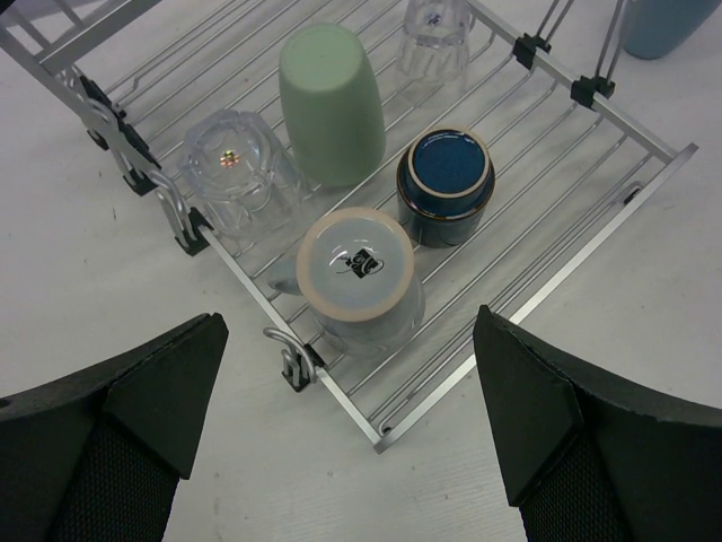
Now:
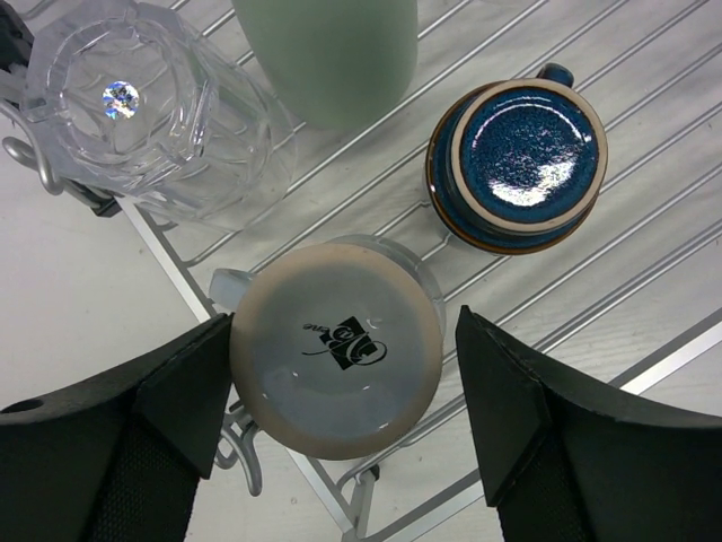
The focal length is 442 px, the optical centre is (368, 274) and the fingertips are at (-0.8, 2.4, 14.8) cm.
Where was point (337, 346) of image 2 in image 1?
[356, 266]
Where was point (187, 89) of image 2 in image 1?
[266, 153]
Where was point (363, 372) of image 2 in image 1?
[372, 277]
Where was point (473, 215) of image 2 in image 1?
[426, 195]
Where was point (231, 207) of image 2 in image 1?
[282, 228]
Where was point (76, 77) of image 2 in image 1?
[207, 148]
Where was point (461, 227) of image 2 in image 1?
[420, 207]
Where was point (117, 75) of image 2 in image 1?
[229, 147]
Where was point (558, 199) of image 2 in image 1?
[470, 178]
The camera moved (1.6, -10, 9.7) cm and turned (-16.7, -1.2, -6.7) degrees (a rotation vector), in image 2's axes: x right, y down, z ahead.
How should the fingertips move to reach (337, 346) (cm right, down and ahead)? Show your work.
Same point in image 1: (356, 266)
Lens distortion: small
With the camera's turn undone = (356, 266) rotated by (16.7, 1.2, 6.7) degrees = (374, 132)
Parallax in y = 132 − 346 = -214 px
Pixels from centre = 132 − 274 = -142 px
Depth = (focal length × move down − pixels from centre × move ahead) / parallax = (442 × (-10) − (-142) × 9.7) / (-214) = (-4420 − (-1377.4)) / (-214) = -3042.6 / (-214) = 14.2 cm
Right of the camera = (x − centre x) × depth / focal length = (337 − 368) × 14.2 / 442 = -1.0 cm
Down from the camera = (y − centre y) × depth / focal length = (346 − 274) × 14.2 / 442 = 2.3 cm
From the fingertips = (right, down, depth) − fingertips = (-1.0, 2.3, 14.2) − (-0.8, 2.4, 14.8) = (-0.2, -0.1, -0.6) cm
Between the fingers? yes
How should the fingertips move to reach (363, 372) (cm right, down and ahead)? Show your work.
Same point in image 1: (372, 277)
Lens distortion: small
With the camera's turn undone = (372, 277) rotated by (16.7, 1.2, 6.7) degrees = (389, 146)
Parallax in y = 146 − 372 = -226 px
Pixels from centre = 146 − 274 = -128 px
Depth = (focal length × move down − pixels from centre × move ahead) / parallax = (442 × (-10) − (-128) × 9.7) / (-226) = (-4420 − (-1241.6)) / (-226) = -3178.4 / (-226) = 14.1 cm
Right of the camera = (x − centre x) × depth / focal length = (363 − 368) × 14.1 / 442 = -0.2 cm
Down from the camera = (y − centre y) × depth / focal length = (372 − 274) × 14.1 / 442 = 3.1 cm
From the fingertips = (right, down, depth) − fingertips = (-0.2, 3.1, 14.1) − (-0.8, 2.4, 14.8) = (0.6, 0.7, -0.7) cm
Between the fingers? yes
